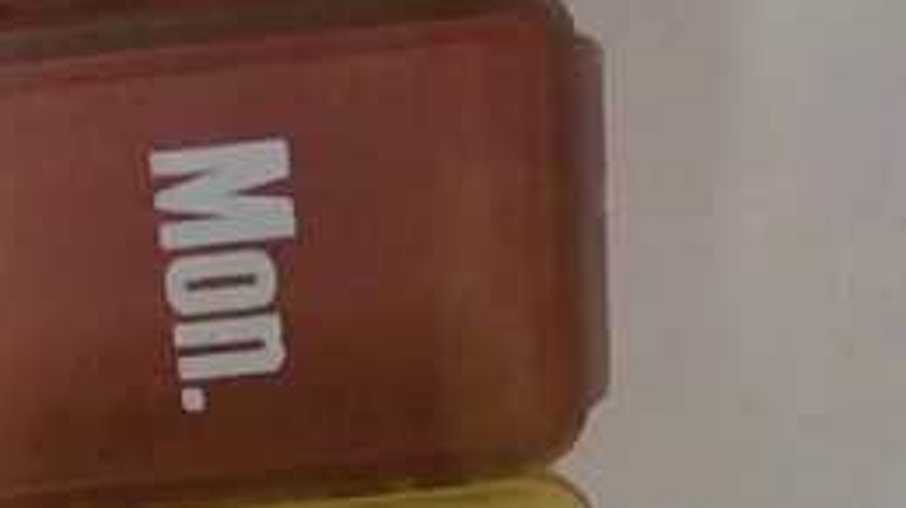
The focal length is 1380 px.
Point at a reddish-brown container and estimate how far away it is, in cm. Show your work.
Location: (260, 246)
Endpoints: (196, 11), (243, 496)
Size in the image = sqrt((243 - 196)^2 + (496 - 11)^2) = 487 px
Physical size ≈ 2.6 cm
Depth = focal length * physical size / size in the image = 1380 * 2.6 / 487 = 7.4 cm
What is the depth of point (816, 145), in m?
0.133
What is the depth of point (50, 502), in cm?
7.4
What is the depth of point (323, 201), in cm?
6.9
